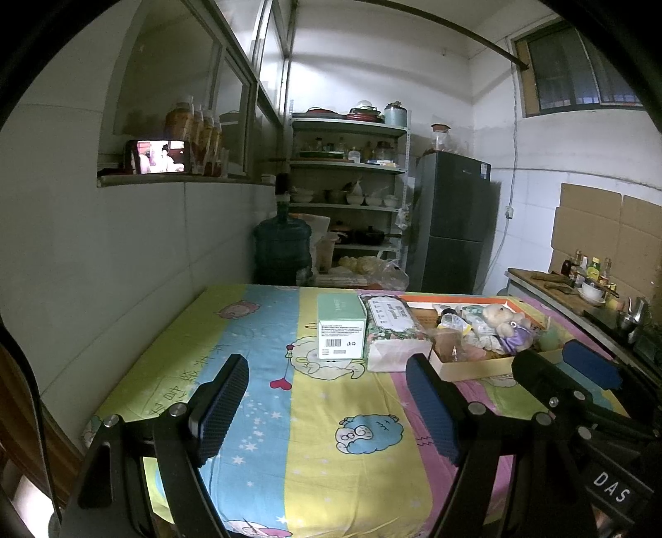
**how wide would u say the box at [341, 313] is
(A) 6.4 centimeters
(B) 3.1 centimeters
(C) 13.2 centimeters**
A

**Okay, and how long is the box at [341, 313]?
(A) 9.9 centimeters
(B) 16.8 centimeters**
A

